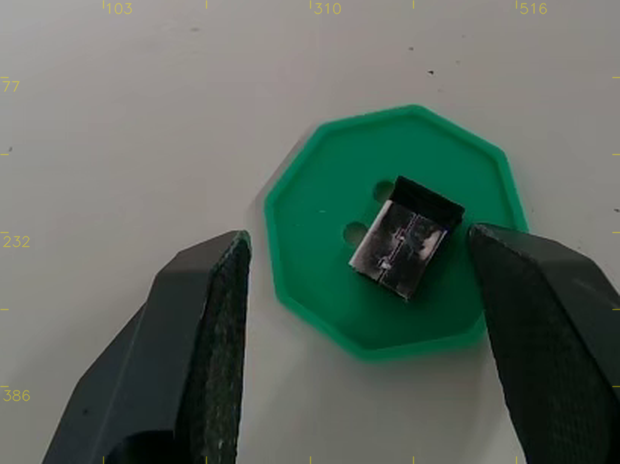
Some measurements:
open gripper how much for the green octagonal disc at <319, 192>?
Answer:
1.8 in.
